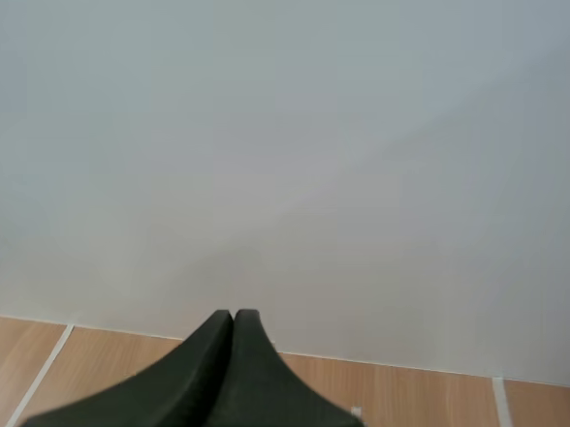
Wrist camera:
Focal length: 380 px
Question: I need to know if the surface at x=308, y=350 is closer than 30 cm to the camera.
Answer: Nope.

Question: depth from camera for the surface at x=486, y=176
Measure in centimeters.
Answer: 25.9 cm.

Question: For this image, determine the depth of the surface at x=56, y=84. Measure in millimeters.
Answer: 269 mm.

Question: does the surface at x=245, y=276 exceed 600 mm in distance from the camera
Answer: Nope.

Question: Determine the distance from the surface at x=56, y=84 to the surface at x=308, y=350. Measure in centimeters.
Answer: 40.3 cm.

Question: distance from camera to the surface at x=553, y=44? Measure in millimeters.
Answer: 196 mm.

